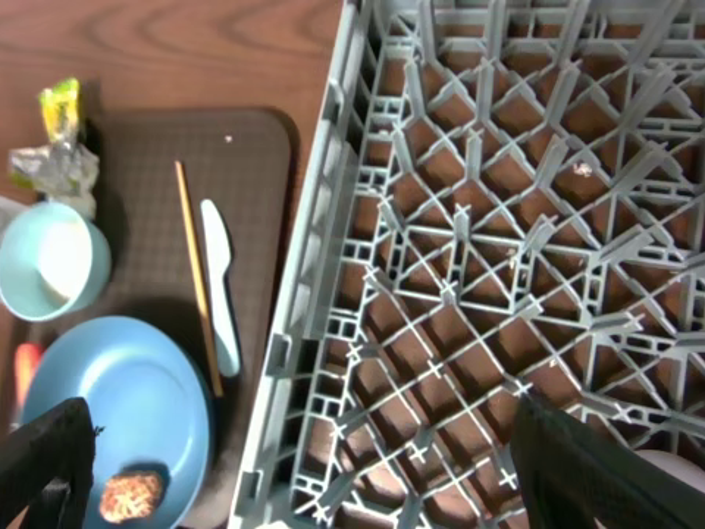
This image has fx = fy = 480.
[INFO] the blue plate seen at (113, 362) lateral offset from the gripper axis (centimetres): left 19.3
[INFO] the blue plate seen at (113, 362) forward distance from tips along the gripper's axis (centimetres): 31.4
